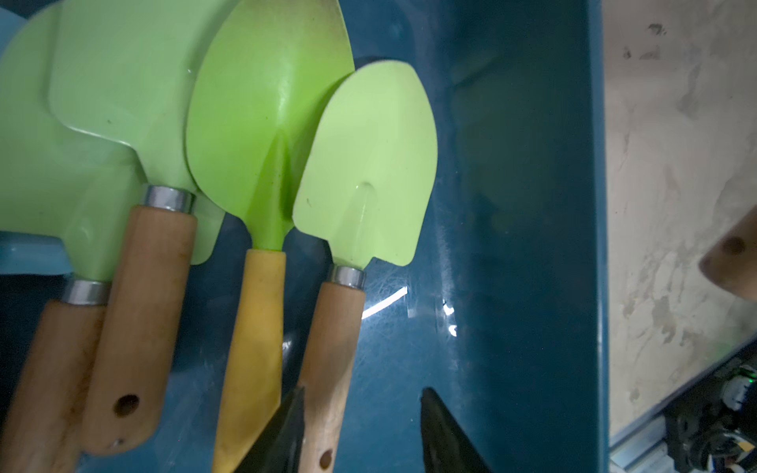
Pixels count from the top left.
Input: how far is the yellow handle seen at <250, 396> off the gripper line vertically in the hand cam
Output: 16 mm down
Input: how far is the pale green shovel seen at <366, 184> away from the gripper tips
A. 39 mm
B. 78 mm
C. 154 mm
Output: B.
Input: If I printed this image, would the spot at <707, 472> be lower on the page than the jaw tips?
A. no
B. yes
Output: B.
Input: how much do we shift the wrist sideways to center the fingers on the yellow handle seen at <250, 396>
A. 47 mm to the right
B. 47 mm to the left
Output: B.
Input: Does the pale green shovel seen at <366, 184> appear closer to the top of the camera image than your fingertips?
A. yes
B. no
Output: A.
